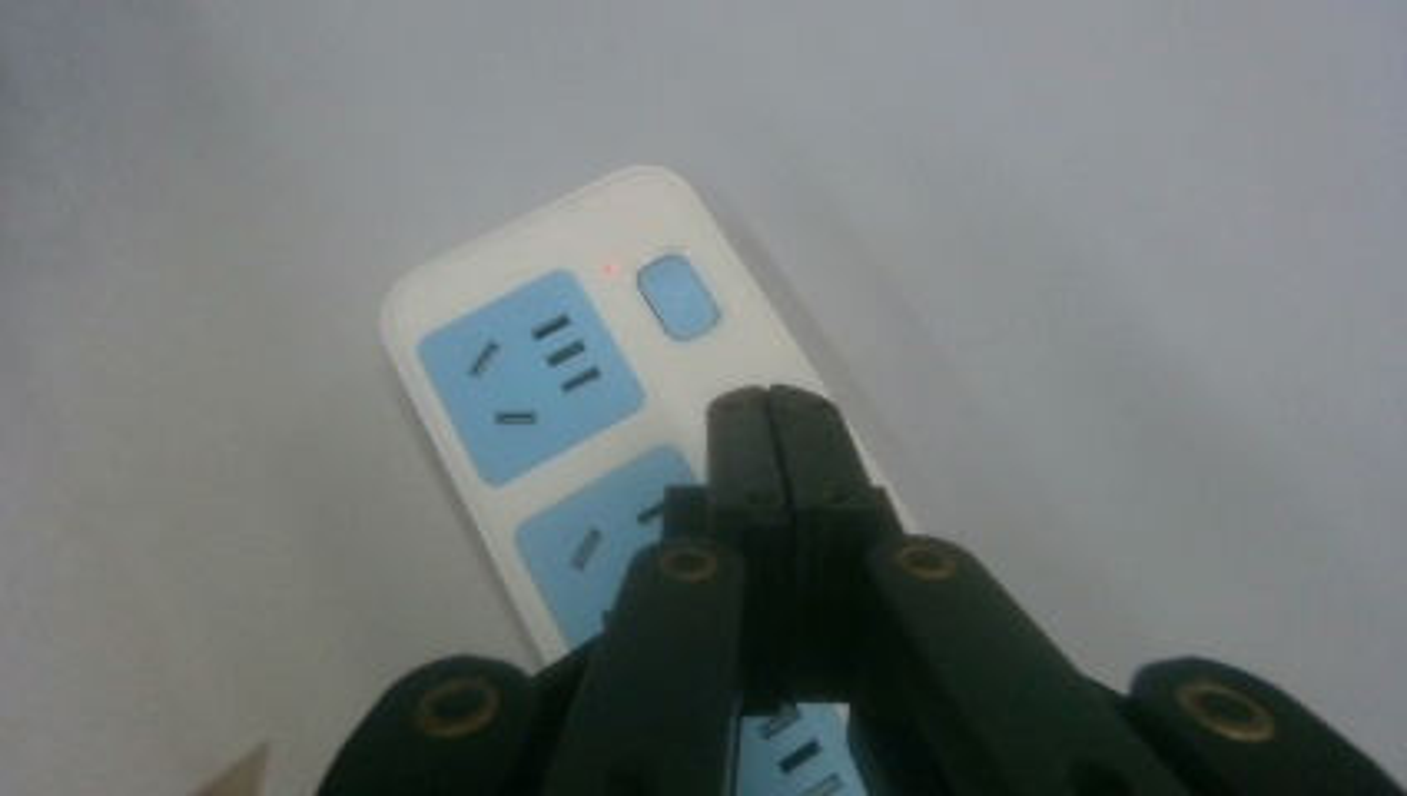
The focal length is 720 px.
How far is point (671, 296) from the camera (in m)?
0.147
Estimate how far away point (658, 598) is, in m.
0.068
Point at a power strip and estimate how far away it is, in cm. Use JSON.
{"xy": [572, 333], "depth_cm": 14.4}
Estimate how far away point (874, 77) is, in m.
0.200
